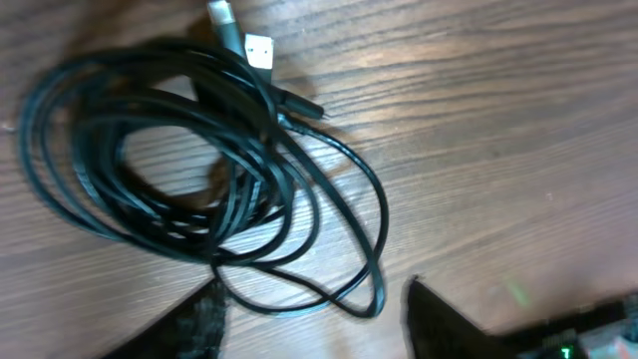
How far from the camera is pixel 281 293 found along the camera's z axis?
0.249 meters

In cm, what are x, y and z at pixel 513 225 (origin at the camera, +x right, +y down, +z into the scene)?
(16.3, 3.8, 27.1)

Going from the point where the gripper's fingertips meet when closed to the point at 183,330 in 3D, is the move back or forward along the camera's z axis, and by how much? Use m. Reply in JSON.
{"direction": "back", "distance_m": 0.030}

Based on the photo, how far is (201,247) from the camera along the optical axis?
181 mm

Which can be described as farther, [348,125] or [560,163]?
[560,163]

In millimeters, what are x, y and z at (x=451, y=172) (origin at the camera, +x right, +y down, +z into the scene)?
(88, -6, 217)

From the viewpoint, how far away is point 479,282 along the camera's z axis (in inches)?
12.29

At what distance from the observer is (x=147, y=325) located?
0.764 feet

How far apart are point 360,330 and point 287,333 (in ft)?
0.240

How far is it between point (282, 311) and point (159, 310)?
0.296 feet

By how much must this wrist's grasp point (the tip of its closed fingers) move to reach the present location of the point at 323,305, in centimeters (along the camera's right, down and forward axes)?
(0.4, 6.9, 16.9)

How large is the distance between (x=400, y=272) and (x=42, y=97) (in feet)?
0.833

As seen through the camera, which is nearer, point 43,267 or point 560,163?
point 43,267

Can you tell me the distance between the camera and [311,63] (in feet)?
0.506

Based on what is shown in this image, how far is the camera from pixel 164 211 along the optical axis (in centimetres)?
17.4

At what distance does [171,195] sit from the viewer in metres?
0.177

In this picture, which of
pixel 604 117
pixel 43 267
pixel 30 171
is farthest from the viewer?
pixel 604 117

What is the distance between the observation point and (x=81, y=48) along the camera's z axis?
0.129 meters

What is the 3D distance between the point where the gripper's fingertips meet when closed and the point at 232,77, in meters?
0.087

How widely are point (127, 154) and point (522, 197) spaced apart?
272 millimetres

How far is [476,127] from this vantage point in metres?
0.200

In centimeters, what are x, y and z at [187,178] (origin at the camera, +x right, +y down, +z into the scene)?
(-7.1, -0.1, 17.3)

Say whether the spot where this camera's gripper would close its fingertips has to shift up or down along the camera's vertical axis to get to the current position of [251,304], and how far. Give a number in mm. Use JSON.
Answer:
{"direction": "down", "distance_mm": 61}

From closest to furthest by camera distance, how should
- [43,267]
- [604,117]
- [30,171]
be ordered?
1. [30,171]
2. [43,267]
3. [604,117]

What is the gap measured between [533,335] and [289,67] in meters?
0.441

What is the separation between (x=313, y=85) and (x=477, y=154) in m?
0.123

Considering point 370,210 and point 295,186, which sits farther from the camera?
point 370,210
